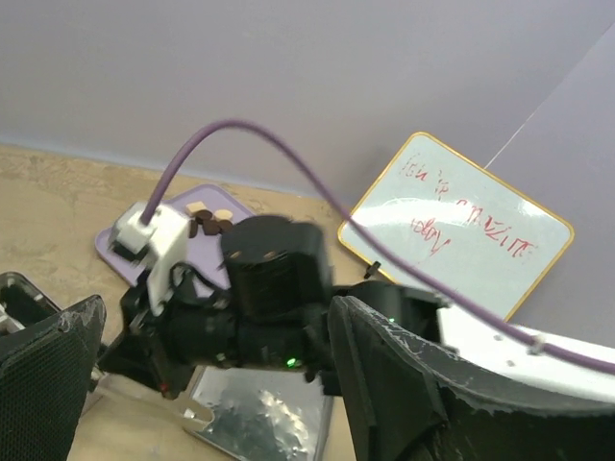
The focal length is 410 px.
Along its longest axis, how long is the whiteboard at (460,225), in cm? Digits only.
34.8
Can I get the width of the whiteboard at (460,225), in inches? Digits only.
8.8
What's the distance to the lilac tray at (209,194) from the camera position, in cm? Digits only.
82.1
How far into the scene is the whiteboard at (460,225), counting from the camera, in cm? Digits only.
79.2
